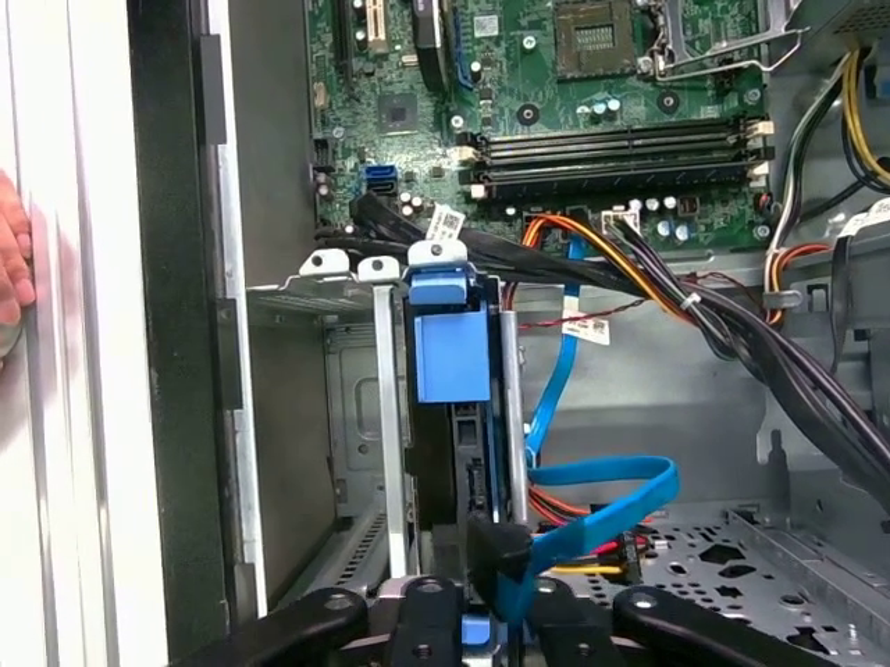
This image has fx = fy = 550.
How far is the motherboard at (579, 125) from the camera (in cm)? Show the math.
Physical size ≈ 23.8 cm
Endpoints: (314, 125), (771, 125)
Size in pixels = 771 − 314 = 457 px
Depth = focal length × physical size ÷ size in pixels = 550 × 23.8 ÷ 457 = 28.6 cm
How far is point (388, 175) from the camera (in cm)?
29.9
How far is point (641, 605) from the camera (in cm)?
10.7
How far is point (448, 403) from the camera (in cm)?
16.8
